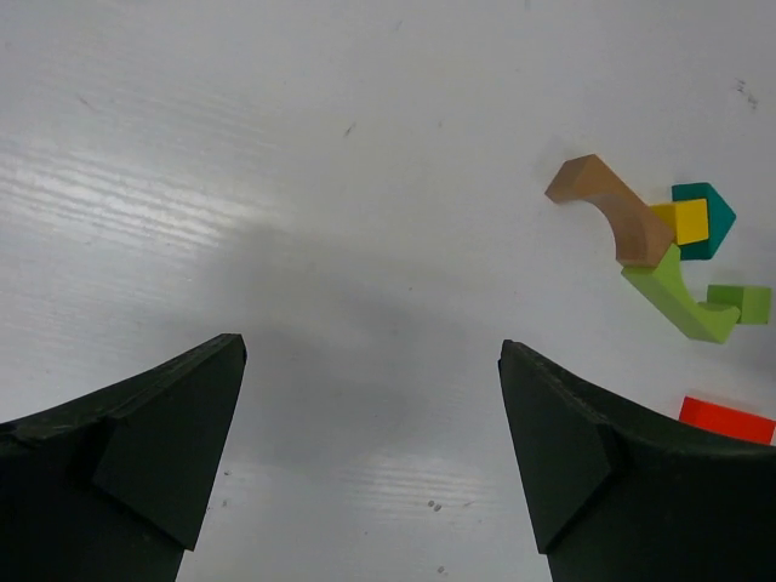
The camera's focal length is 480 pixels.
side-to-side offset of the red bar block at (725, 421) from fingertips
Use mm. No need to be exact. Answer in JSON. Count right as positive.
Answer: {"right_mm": 235}
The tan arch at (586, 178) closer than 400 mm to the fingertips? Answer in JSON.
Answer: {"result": true}
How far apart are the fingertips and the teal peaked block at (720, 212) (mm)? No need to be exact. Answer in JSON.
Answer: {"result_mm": 259}
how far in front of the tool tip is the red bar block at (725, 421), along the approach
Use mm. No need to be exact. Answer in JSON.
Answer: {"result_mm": 57}
